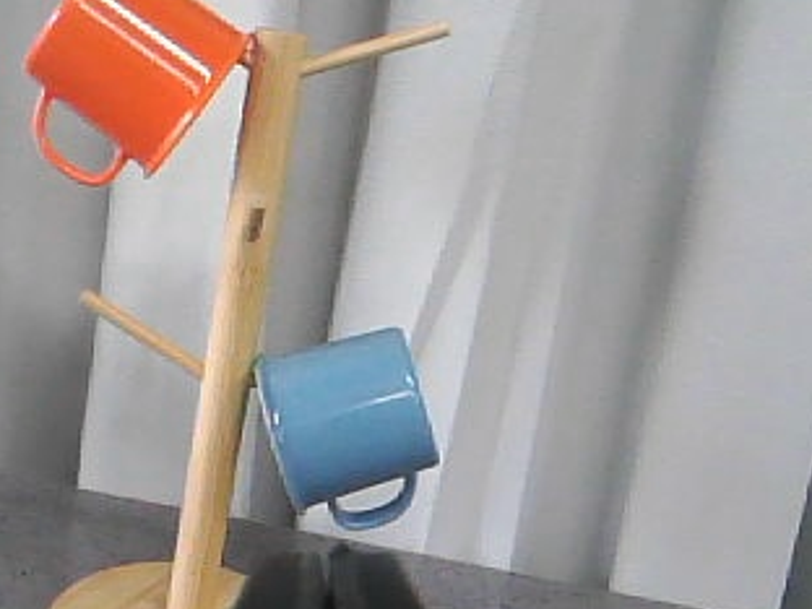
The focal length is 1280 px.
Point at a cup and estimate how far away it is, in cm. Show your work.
Position in the image: (347, 425)
Edges: (277, 452), (426, 415)
Size in pixels = √((426 - 277)² + (452 - 415)²) = 154 px
Real size ≈ 6.6 cm
Depth = focal length · real size / size in pixels = 1280 · 6.6 / 154 = 54.9 cm
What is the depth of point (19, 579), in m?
0.645
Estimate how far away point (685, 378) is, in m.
0.695
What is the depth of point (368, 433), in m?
0.548
